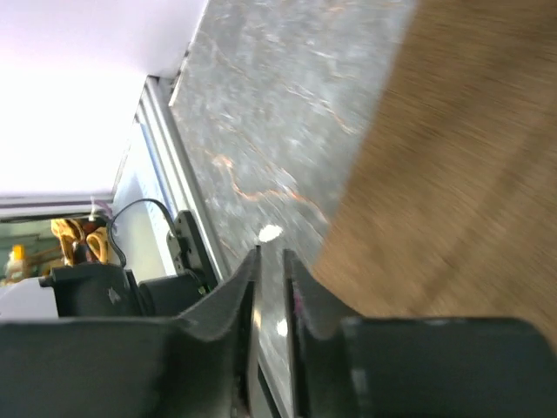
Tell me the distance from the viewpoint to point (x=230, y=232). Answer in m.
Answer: Looks like 0.337 m.
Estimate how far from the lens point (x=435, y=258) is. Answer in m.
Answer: It's roughly 0.167 m from the lens.
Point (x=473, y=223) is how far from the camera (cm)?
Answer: 15.3 cm, roughly.
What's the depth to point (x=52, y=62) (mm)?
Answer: 412 mm or so.
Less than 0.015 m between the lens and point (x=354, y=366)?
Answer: No.
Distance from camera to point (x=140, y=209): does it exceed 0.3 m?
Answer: Yes.
